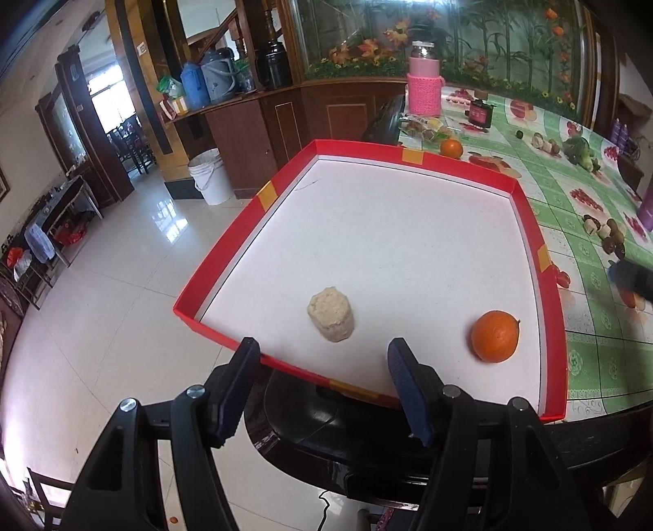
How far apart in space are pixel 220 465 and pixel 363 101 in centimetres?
179.6

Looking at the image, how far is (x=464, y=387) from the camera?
12.5cm

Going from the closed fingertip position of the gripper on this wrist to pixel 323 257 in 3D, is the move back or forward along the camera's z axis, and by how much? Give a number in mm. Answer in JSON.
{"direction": "forward", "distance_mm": 65}

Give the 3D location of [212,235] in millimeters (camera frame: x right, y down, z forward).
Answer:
(-720, -265, 1502)

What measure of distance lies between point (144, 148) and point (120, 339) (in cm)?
315.6

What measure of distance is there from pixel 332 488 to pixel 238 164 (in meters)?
1.718

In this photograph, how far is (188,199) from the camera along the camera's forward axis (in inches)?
74.62

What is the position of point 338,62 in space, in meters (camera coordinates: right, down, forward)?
(0.078, -1.162, 1.005)

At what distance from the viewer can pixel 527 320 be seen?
143 mm

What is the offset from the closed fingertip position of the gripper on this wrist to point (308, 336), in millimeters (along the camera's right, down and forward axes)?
(-10, 3, 26)

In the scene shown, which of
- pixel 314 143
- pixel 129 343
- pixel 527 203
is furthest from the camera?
pixel 129 343

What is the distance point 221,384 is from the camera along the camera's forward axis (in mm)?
79

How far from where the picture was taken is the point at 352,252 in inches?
7.75

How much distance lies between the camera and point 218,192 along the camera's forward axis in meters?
1.669

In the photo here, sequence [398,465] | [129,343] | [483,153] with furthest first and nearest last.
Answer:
[129,343]
[483,153]
[398,465]

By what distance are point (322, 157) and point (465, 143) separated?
27.0 centimetres

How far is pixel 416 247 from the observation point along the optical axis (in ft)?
0.638

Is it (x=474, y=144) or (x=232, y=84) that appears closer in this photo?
(x=474, y=144)

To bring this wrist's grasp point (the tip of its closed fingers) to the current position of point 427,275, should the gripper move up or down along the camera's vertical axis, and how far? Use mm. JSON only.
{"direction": "up", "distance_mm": 35}

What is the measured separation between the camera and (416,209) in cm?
22.4

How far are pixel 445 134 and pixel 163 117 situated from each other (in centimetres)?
186.6

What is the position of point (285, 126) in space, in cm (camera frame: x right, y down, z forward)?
(-22.7, -87.1, 127.5)

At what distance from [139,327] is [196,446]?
58.22 inches

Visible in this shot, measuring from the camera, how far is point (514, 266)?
0.570ft

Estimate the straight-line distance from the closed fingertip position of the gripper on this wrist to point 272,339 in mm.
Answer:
43

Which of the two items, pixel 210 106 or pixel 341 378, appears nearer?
pixel 341 378

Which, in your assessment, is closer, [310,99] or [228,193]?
[310,99]
